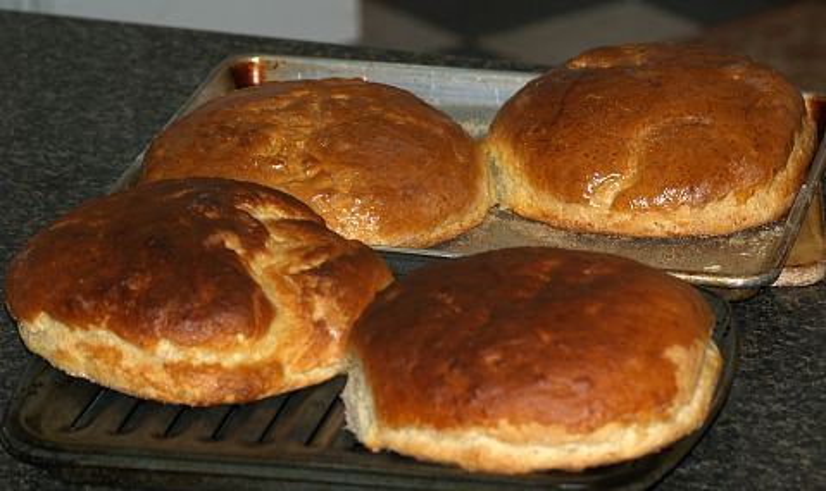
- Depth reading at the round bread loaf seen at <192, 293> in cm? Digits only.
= 119.5
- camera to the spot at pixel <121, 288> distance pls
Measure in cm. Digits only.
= 120.0
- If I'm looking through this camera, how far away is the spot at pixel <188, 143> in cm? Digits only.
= 144.2
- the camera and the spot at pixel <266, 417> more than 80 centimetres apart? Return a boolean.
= True
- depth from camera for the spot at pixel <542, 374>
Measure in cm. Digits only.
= 112.9
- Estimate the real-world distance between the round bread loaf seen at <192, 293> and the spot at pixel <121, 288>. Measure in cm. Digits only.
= 3.9
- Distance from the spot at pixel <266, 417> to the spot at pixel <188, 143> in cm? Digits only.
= 29.9
